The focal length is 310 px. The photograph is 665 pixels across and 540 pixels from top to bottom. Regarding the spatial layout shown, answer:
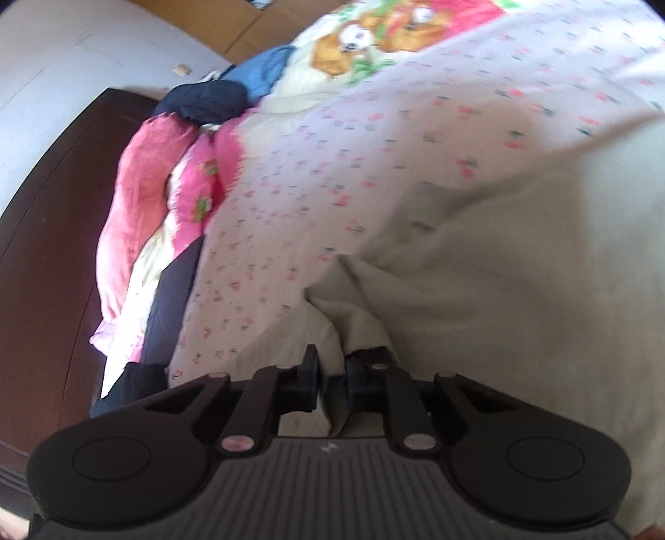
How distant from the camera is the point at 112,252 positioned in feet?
1.812

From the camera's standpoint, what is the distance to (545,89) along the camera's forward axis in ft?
0.441

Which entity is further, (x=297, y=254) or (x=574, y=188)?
(x=297, y=254)

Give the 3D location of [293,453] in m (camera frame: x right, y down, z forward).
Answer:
(-0.007, 0.034, 0.052)

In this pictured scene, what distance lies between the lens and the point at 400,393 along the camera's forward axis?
0.253 ft

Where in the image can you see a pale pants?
(499, 270)

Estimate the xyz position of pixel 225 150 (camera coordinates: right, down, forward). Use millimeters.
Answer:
(-207, -257, 564)

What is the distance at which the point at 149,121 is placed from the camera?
64.9cm

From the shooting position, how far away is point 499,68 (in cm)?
18.4

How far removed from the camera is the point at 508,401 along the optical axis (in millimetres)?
67

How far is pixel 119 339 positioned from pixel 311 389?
2.027 feet

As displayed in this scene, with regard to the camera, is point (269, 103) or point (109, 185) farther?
point (109, 185)

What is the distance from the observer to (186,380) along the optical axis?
0.323 metres

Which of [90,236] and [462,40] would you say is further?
[90,236]

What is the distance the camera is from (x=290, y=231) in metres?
0.287

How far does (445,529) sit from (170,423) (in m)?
0.059

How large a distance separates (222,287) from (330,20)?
86.9 centimetres

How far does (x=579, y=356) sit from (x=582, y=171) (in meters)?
0.085
